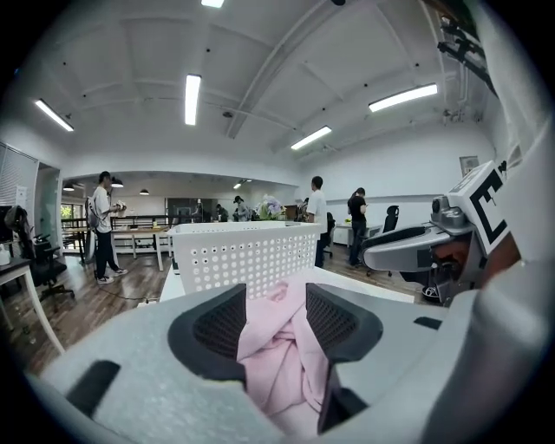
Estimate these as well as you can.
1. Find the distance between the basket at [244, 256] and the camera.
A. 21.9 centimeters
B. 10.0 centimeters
A
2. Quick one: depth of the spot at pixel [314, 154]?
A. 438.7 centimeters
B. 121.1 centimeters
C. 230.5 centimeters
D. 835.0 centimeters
A
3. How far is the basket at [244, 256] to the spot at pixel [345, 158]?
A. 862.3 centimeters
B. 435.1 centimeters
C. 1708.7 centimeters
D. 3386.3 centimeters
B
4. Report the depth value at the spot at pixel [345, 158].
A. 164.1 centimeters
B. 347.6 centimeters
B
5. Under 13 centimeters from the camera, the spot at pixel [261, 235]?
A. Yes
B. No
B
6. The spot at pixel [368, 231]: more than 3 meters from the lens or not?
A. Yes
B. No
B
